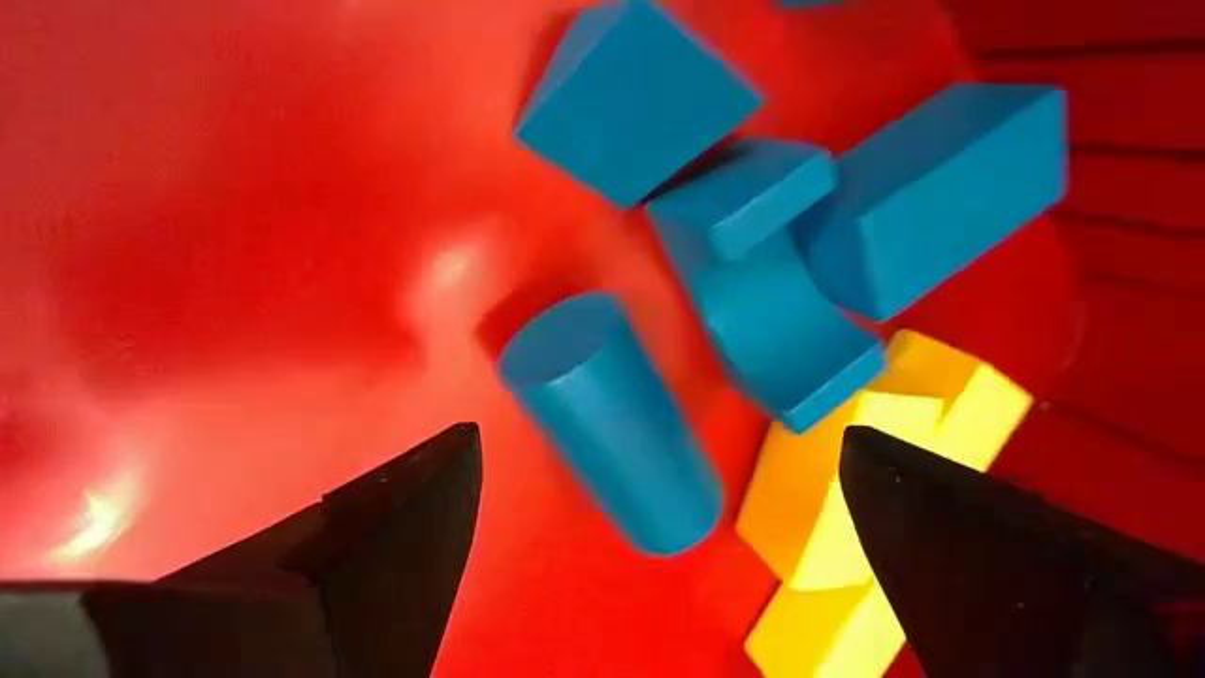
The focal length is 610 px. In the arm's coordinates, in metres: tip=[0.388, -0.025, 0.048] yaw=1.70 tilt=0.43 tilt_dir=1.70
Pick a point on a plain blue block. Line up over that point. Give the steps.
Plain blue block: at (584, 383)
Going straight down, the gripper lands at: (622, 412)
Offset right in the image ~ -0.008 m
Offset up in the image ~ 0.008 m
Image right, in the arm's axes = (cos(yaw), sin(yaw)) = (cos(1.70), sin(1.70)) = (-0.129, 0.992)
Image up, in the arm's axes = (-sin(yaw), cos(yaw)) = (-0.992, -0.129)
Move = offset right * image right + offset up * image up = -0.008 * (-0.129, 0.992) + 0.008 * (-0.992, -0.129) = (-0.007, -0.009) m
Goal = tip + move = (0.388, -0.025) + (-0.007, -0.009) = (0.381, -0.034) m
Length of the move = sqrt((-0.007)**2 + (-0.009)**2) = 0.011 m
Lined up already (within 0.02 m)? 0.011 < 0.02, so yes
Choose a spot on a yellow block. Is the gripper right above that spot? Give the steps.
Yellow block: at (825, 633)
Going straight down, the gripper lands at: (622, 412)
Offset right in the image ~ 0.079 m
Offset up in the image ~ -0.101 m
Image right, in the arm's axes = (cos(yaw), sin(yaw)) = (cos(1.70), sin(1.70)) = (-0.129, 0.992)
Image up, in the arm's axes = (-sin(yaw), cos(yaw)) = (-0.992, -0.129)
Move = offset right * image right + offset up * image up = 0.079 * (-0.129, 0.992) + (-0.101) * (-0.992, -0.129) = (0.090, 0.091) m
Goal = tip + move = (0.388, -0.025) + (0.090, 0.091) = (0.478, 0.066) m
Length of the move = sqrt(0.090**2 + 0.091**2) = 0.128 m
Lined up (within 0.02 m)? 0.128 >= 0.02, so no
